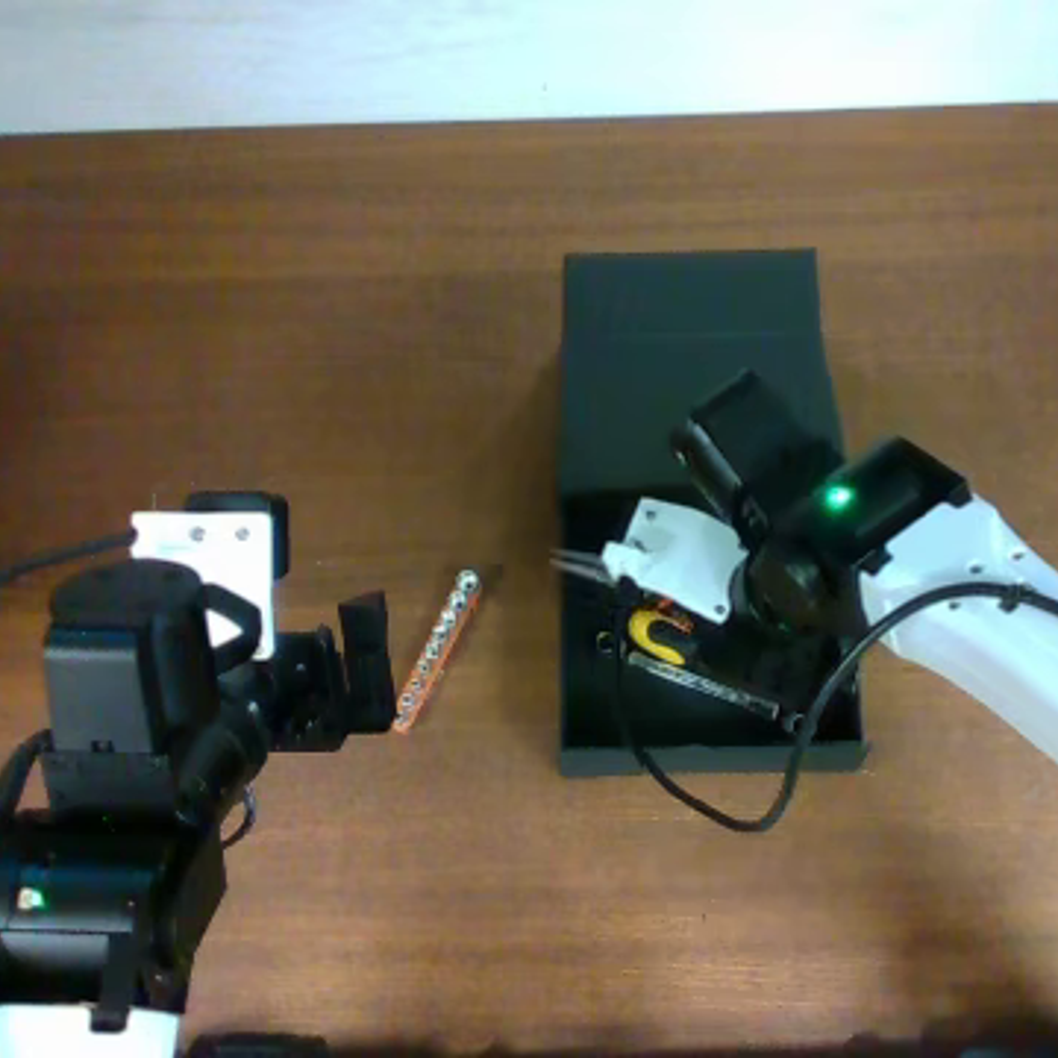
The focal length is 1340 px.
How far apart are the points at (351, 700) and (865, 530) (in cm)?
27.3
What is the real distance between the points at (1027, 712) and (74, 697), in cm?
36.4
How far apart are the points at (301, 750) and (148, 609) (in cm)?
16.3
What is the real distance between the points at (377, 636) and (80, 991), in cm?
23.1
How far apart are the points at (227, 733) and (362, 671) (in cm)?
8.8
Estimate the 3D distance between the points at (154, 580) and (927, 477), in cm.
32.4
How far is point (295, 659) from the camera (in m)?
0.637
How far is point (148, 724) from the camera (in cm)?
51.6
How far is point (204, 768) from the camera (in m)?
0.562
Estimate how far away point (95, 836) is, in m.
0.498
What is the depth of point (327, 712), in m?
0.647
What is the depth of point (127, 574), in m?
0.546
